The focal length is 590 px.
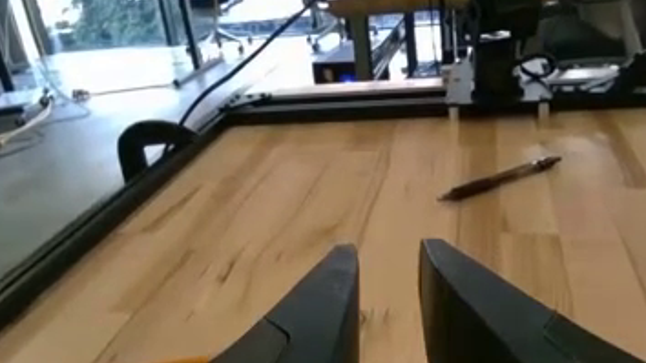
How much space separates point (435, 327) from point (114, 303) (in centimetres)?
40.6

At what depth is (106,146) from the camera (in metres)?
3.59

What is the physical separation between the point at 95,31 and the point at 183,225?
425.8 cm

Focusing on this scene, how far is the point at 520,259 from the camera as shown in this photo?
1.424 feet

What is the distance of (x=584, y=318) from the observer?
0.37 m

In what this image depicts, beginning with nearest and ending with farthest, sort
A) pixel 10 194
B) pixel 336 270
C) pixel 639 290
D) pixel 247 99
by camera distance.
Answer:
pixel 336 270 < pixel 639 290 < pixel 247 99 < pixel 10 194

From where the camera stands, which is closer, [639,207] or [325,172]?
[639,207]

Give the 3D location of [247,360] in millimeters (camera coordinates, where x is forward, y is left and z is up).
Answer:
(65, 8, -19)

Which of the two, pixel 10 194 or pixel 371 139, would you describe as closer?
pixel 371 139

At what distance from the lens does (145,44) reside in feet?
14.15

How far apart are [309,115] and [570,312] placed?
48.7 centimetres

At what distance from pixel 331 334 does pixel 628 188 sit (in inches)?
20.25

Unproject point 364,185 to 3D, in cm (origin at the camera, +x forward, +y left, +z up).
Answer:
(58.8, -4.1, -0.3)

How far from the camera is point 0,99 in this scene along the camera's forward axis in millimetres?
4198

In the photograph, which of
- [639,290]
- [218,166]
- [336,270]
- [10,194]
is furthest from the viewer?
[10,194]

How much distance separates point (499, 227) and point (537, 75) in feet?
1.13

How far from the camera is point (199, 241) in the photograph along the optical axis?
0.53 meters

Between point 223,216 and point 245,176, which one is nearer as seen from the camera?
point 223,216

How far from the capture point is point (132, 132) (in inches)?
28.42

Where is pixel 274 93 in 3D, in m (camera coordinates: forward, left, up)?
(0.857, 0.070, 0.127)

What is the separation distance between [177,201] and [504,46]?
41.8 cm

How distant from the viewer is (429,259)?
0.315ft

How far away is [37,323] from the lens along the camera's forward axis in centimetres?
44.2
